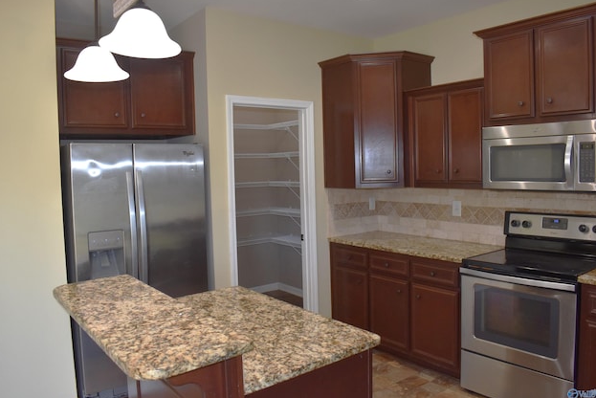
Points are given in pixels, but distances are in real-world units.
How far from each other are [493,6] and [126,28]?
2860mm

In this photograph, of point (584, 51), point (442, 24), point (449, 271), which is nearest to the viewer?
point (584, 51)

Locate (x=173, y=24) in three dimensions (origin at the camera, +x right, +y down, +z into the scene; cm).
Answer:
(-99, -139, 378)

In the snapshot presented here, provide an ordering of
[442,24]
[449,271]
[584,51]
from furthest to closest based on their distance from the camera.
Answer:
1. [442,24]
2. [449,271]
3. [584,51]

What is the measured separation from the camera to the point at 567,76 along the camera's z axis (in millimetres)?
2738

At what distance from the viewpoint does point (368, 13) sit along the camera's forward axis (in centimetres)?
362

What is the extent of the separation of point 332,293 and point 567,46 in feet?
8.37

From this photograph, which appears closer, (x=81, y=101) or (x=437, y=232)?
(x=81, y=101)

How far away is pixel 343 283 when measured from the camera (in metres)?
4.03

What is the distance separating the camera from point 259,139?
218 inches

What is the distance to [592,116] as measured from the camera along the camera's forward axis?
8.71ft

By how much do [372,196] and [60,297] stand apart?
320 cm

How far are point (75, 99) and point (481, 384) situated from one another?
321cm

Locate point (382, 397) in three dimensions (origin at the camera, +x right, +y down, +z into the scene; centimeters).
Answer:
(54, 128, 306)

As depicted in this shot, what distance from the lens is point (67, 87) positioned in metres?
3.14

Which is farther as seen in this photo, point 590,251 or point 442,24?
point 442,24

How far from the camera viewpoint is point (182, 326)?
4.05 ft

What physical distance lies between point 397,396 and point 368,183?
5.23 ft

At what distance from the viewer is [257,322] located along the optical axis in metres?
1.89

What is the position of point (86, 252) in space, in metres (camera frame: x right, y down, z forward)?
(-1.32, 0.33, 2.98)

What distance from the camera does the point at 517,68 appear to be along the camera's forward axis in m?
2.96

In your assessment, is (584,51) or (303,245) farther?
(303,245)

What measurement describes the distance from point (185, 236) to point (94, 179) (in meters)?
0.72
